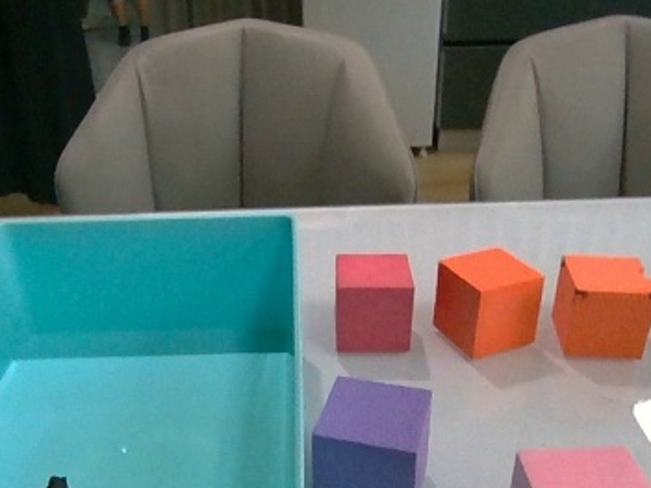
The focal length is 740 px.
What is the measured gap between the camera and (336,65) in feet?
3.418

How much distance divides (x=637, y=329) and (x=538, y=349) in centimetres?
7.4

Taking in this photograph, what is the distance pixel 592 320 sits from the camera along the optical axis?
56.5cm

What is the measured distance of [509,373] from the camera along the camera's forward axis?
22.35 inches

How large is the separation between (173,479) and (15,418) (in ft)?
0.459

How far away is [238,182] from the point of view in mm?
1092

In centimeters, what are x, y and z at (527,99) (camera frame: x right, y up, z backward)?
(27.2, 19.3, -103.6)

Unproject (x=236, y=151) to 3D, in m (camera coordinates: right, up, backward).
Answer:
(-0.130, 0.132, -1.084)

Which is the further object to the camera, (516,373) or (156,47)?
(156,47)

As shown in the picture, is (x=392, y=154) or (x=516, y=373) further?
(x=392, y=154)

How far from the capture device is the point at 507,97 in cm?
103.6

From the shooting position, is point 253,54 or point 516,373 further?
point 253,54

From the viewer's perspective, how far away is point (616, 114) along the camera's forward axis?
107.6 cm

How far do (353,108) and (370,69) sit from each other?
71 millimetres

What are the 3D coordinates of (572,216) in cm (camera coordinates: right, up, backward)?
(27.7, 3.0, -85.6)

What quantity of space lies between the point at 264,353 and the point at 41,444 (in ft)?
0.600

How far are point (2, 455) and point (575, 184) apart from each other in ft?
2.811

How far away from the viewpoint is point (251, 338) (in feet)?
1.973

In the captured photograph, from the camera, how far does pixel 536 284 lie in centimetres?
57.7

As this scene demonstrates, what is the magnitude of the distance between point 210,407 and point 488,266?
242mm

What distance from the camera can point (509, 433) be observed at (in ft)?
1.649
